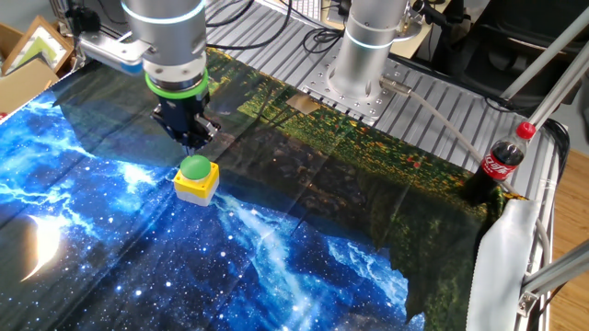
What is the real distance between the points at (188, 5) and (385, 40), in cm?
62.9
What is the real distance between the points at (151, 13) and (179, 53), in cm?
6.6
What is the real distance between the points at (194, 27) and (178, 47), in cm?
3.3
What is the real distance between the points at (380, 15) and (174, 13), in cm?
59.2
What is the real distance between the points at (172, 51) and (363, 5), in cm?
56.9
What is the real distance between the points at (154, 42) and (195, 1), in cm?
7.3
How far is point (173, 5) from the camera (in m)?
0.47
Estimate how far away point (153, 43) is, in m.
0.52
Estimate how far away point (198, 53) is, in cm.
55.8
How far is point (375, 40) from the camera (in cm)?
99.9
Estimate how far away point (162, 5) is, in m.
0.47
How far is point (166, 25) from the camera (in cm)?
50.3
